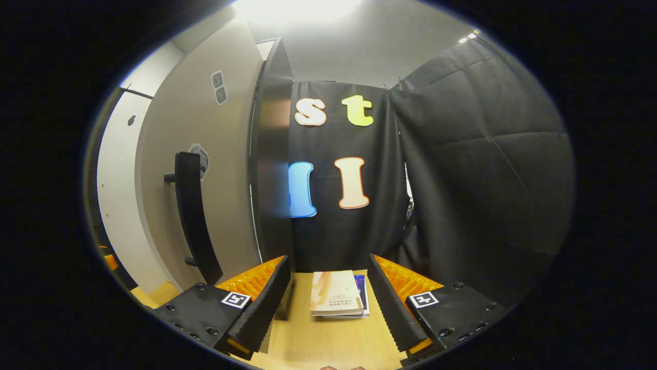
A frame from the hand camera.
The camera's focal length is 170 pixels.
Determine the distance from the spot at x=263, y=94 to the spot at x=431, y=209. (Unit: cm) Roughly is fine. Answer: Around 77 cm.
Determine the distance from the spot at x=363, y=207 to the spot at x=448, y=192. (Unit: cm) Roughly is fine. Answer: Around 47 cm.
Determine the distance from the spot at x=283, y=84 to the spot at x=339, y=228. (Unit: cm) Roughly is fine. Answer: Around 80 cm.
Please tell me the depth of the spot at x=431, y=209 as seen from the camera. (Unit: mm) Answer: 625 mm.
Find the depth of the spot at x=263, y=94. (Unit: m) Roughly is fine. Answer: Maybe 0.28 m.
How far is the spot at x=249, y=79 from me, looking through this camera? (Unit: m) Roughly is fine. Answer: 0.24 m or so.
